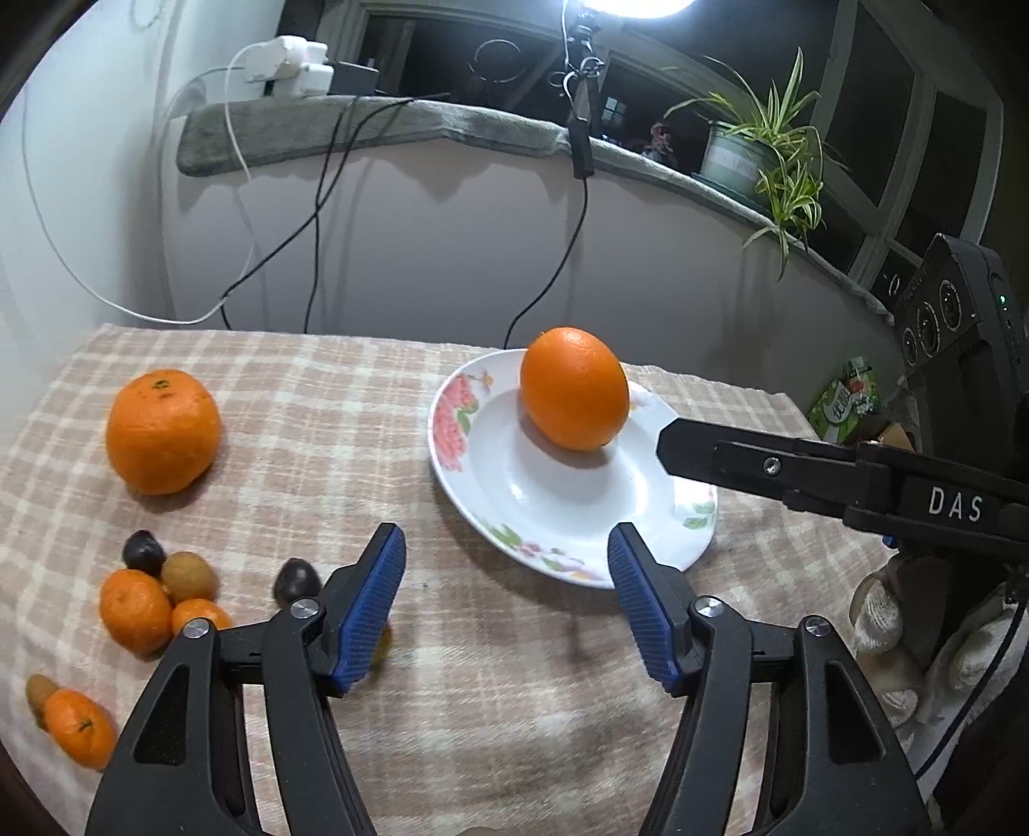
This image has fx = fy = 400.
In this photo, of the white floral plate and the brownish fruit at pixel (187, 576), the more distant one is the white floral plate.
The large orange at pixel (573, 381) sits 0.215 m from the camera.
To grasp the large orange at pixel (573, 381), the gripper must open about 0.073 m.
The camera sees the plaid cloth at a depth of 0.136 m.
